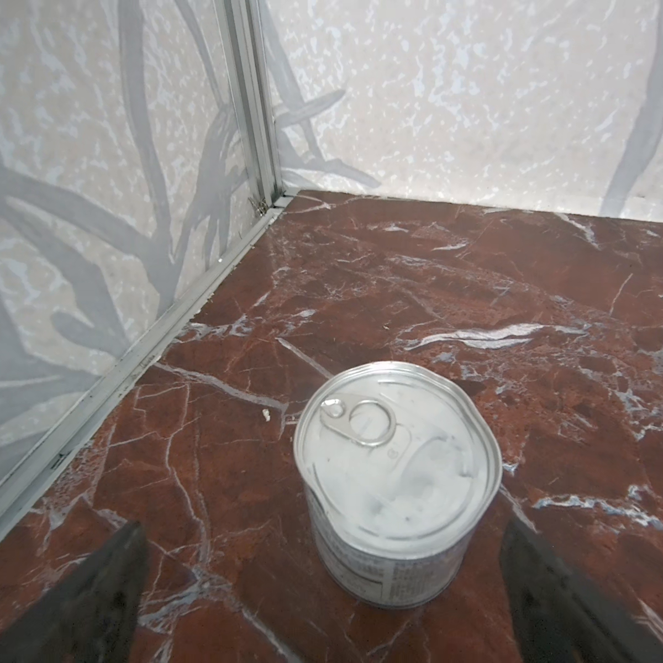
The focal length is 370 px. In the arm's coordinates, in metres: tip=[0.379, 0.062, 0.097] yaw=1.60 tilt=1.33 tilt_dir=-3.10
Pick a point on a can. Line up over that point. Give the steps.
Can: at (396, 447)
Going straight down, the gripper lands at: (335, 638)
Offset right in the image ≈ 0.028 m
Offset up in the image ≈ 0.042 m
Image right, in the arm's axes = (cos(yaw), sin(yaw)) = (cos(1.60), sin(1.60)) = (-0.029, 1.000)
Image up, in the arm's axes = (-sin(yaw), cos(yaw)) = (-1.000, -0.029)
Move = offset right · image right + offset up · image up = 0.028 · (-0.029, 1.000) + 0.042 · (-1.000, -0.029) = (-0.043, 0.027) m
Target = tip + move = (0.379, 0.062) + (-0.043, 0.027) = (0.336, 0.089) m
Distance to move = √((-0.043)² + 0.027²) = 0.051 m
Already lined up (within 0.02 m)? 0.051 ≥ 0.02, so no
